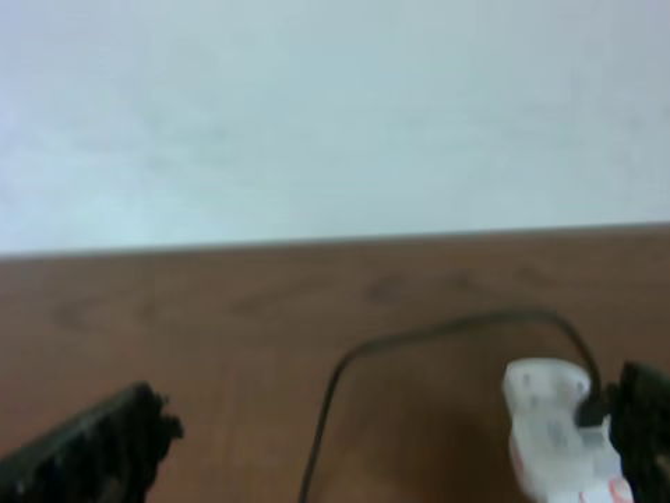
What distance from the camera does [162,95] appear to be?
45.9 centimetres

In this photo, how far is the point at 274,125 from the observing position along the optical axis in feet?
1.548

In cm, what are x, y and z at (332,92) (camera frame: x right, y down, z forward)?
(-0.1, -15.6, 44.7)

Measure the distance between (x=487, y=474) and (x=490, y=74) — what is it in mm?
352

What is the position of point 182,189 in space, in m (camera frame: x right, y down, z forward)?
(-0.170, -0.070, 0.525)

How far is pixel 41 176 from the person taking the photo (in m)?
0.522

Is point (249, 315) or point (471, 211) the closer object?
point (249, 315)

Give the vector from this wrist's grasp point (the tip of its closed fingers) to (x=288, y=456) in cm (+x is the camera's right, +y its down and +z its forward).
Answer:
(-4.4, 12.3, 25.9)

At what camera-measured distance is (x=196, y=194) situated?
20.83 inches

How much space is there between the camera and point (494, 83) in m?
0.431

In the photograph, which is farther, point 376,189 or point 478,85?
point 376,189

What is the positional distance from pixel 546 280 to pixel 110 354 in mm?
449

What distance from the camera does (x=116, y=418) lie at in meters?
0.083

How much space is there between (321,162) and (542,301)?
0.274 meters

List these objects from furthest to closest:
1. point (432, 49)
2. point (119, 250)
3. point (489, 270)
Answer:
point (119, 250)
point (489, 270)
point (432, 49)

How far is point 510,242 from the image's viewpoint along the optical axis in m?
0.526

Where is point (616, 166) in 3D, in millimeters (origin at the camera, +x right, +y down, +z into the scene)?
(314, -95, 478)

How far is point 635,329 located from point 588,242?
134 millimetres

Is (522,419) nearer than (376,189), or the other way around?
(522,419)

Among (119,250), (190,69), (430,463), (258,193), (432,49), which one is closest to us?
(430,463)

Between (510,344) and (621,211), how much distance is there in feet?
0.817

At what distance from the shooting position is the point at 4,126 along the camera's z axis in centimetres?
48.8

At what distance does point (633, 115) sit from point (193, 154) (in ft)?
1.521

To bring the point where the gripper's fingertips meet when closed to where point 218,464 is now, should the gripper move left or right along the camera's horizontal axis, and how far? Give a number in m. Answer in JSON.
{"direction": "left", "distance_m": 0.097}

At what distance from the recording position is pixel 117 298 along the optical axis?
1.701 feet

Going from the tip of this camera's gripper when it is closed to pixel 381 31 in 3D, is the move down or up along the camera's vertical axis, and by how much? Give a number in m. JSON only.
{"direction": "up", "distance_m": 0.235}

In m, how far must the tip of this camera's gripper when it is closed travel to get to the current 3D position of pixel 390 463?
0.275
